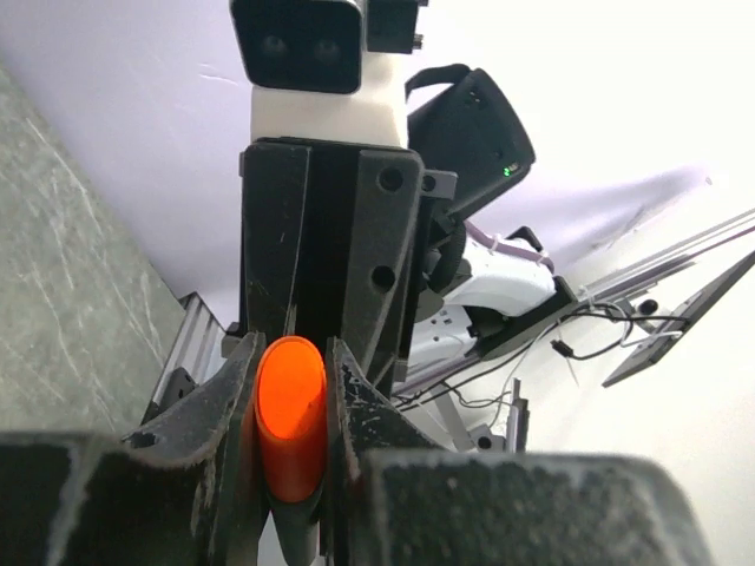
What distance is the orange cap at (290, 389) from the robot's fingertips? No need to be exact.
The fingertips are 2 in from the orange cap at (290, 389).
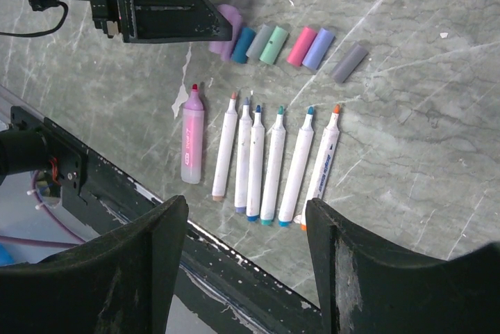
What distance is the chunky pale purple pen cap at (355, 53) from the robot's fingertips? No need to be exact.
The fingertips are 6 in from the chunky pale purple pen cap at (355, 53).
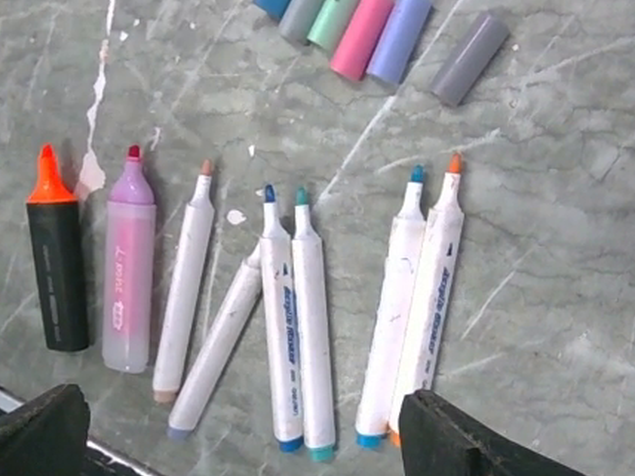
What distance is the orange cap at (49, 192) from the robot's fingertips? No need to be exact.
The fingertips are 8 in from the orange cap at (49, 192).
